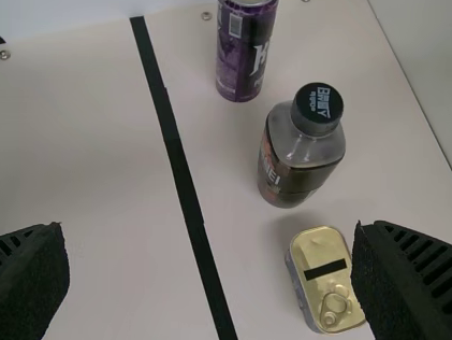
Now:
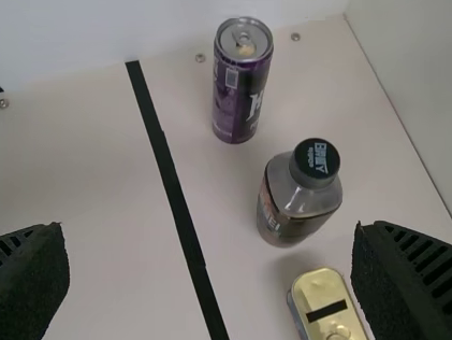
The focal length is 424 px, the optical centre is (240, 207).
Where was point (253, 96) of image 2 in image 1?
[258, 47]
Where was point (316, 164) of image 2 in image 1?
[318, 108]
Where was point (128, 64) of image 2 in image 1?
[132, 19]
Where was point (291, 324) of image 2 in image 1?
[289, 284]
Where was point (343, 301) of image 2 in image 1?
[342, 260]
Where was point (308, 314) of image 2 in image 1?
[306, 272]
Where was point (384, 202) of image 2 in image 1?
[390, 167]
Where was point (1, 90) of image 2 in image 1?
[3, 42]
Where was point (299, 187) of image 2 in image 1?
[300, 135]
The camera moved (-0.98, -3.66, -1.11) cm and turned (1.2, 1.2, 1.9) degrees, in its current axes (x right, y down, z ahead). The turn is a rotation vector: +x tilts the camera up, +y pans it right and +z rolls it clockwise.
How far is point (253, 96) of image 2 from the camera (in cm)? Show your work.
In image 1: (258, 47)
Lens distortion: small
With the camera's turn undone = (258, 47) rotated by (-1.2, -1.2, -1.9) degrees = (244, 57)
Parallax in y = 57 - 96 = -39 px
Pixels from centre = 57 - 207 = -150 px
Depth = (focal length * move down - pixels from centre * move ahead) / parallax = (424 * (-3.66) - (-150) * (-1.11)) / (-39) = (-1551.84 - 166.5) / (-39) = -1718.34 / (-39) = 44.1 cm
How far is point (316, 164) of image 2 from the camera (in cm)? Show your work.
In image 1: (318, 108)
Lens distortion: small
With the camera's turn undone = (318, 108) rotated by (-1.2, -1.2, -1.9) degrees = (305, 115)
Parallax in y = 115 - 164 = -49 px
Pixels from centre = 115 - 207 = -92 px
Depth = (focal length * move down - pixels from centre * move ahead) / parallax = (424 * (-3.66) - (-92) * (-1.11)) / (-49) = (-1551.84 - 102.12) / (-49) = -1653.96 / (-49) = 33.8 cm
